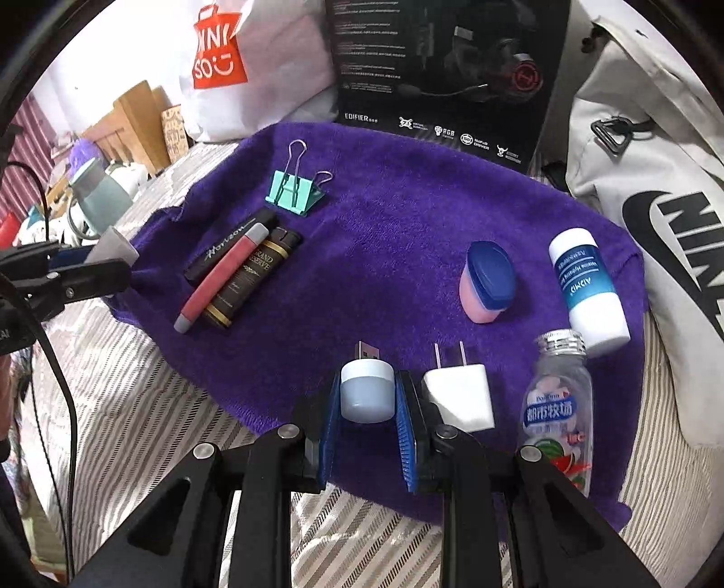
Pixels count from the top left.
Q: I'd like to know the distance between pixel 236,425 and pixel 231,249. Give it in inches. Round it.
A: Roughly 4 inches
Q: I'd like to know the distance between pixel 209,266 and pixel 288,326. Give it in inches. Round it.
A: Roughly 3 inches
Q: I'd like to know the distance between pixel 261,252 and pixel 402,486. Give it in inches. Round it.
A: Roughly 6 inches
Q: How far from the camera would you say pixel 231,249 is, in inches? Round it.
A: Roughly 6 inches
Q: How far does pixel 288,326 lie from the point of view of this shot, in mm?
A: Roughly 152 millimetres
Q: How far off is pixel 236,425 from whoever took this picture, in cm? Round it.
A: Roughly 13 centimetres
